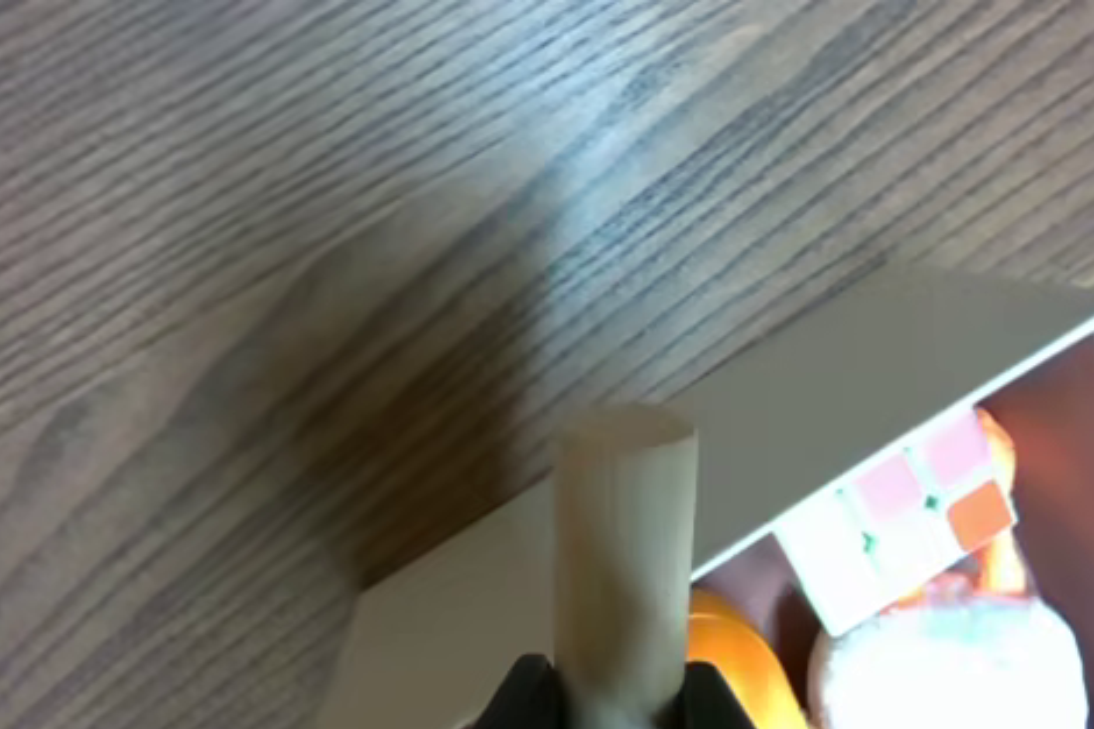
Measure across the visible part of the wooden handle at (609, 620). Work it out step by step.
Actual size ≈ 1.5 cm
Edge pixels: (557, 620), (685, 620)
Apparent size = 685 - 557 = 128 px
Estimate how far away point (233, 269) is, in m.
0.202
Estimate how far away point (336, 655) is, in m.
0.236
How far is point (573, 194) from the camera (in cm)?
20.9
